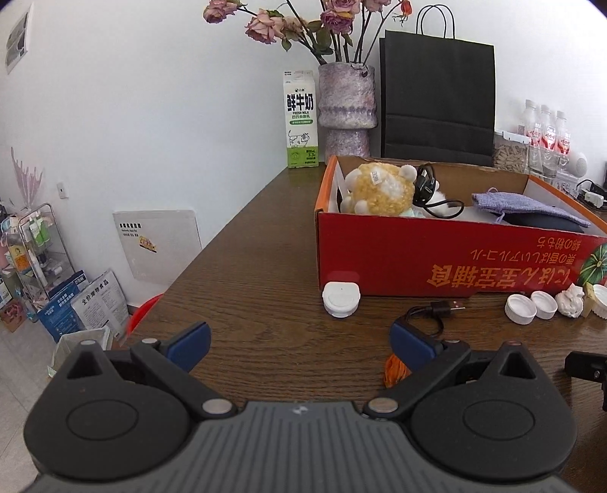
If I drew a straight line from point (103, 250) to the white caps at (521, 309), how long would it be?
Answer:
Approx. 144.9 cm
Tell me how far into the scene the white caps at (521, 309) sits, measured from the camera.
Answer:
Approx. 18.0 cm
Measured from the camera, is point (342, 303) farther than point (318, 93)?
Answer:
No
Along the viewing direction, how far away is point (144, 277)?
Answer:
Approx. 110.8 cm
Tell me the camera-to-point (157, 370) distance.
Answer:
Approx. 7.1 cm
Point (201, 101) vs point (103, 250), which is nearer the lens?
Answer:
Point (201, 101)
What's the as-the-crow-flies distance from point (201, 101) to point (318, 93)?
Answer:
Approx. 35.8 cm
